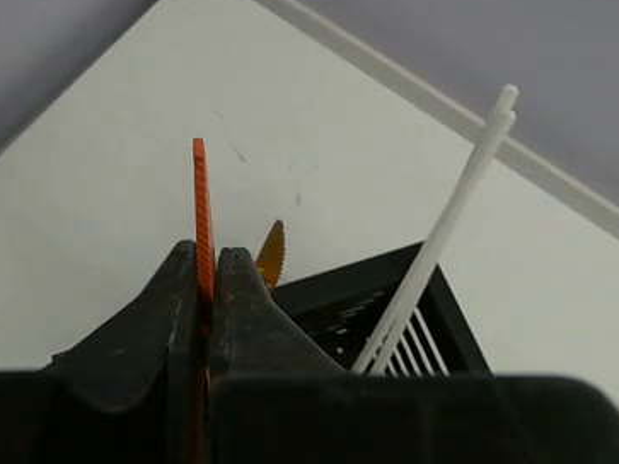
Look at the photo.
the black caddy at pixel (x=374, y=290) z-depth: 12.8 inches
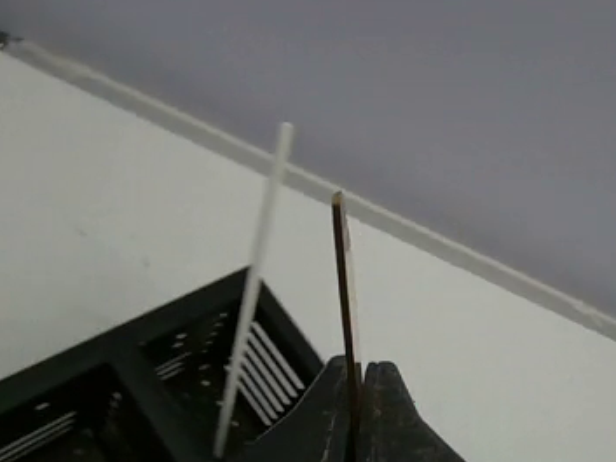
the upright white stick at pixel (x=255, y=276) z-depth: 15.7 inches
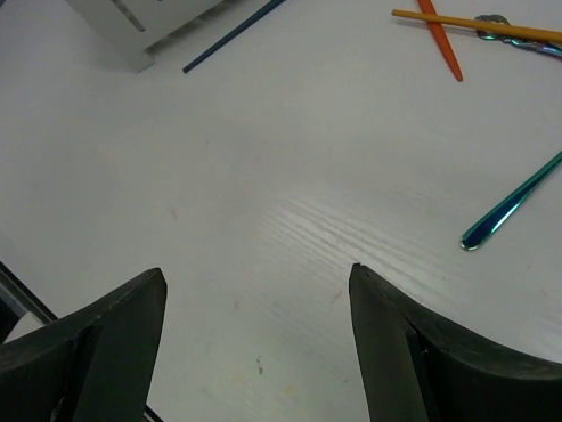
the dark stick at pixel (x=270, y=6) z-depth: 15.8 inches
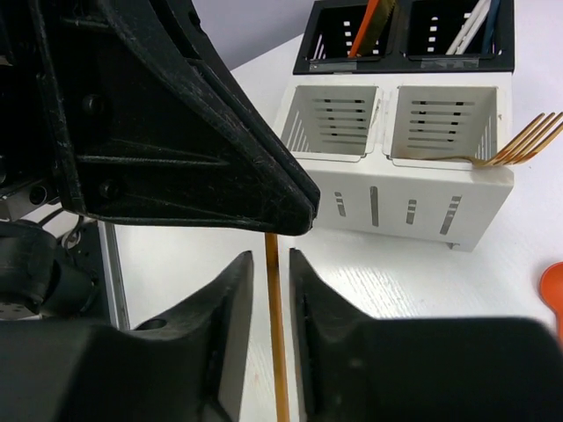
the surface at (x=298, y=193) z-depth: 4.8 inches
